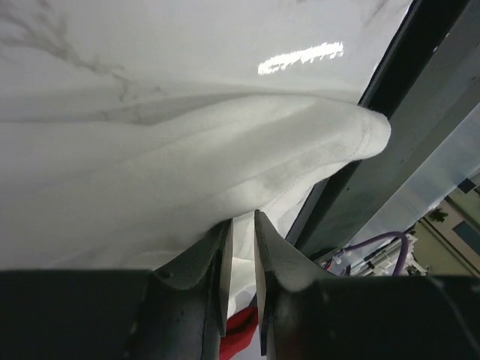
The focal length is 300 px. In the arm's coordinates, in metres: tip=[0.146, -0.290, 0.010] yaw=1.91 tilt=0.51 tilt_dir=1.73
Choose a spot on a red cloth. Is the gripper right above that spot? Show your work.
Red cloth: at (242, 324)
Where the gripper would land: (240, 217)
Gap right in the image ≈ -0.002 m
Gap up in the image ≈ -0.321 m
Image right, in the arm's axes = (cos(yaw), sin(yaw)) = (cos(1.91), sin(1.91)) = (-0.333, 0.943)
Image up, in the arm's axes = (-sin(yaw), cos(yaw)) = (-0.943, -0.333)
Move = gap right · image right + gap up · image up = -0.002 · (-0.333, 0.943) + (-0.321) · (-0.943, -0.333) = (0.303, 0.105) m
Goal = tip + move = (0.146, -0.290) + (0.303, 0.105) = (0.449, -0.185) m
Length of the move = √(0.303² + 0.105²) = 0.321 m
Lined up (within 0.02 m)? 0.321 ≥ 0.02, so no
